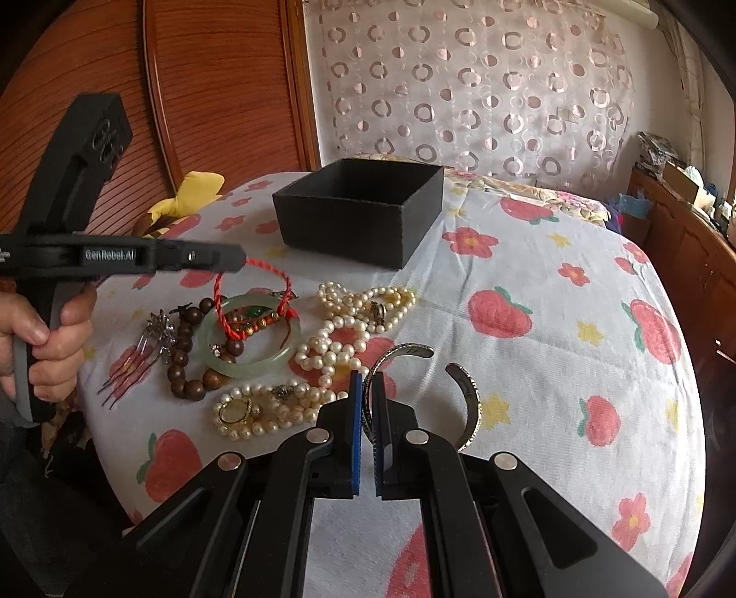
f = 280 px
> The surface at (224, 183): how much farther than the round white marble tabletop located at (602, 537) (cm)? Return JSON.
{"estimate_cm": null}
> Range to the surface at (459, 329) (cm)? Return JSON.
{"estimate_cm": 18.0}
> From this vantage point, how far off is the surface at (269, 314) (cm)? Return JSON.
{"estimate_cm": 19.7}
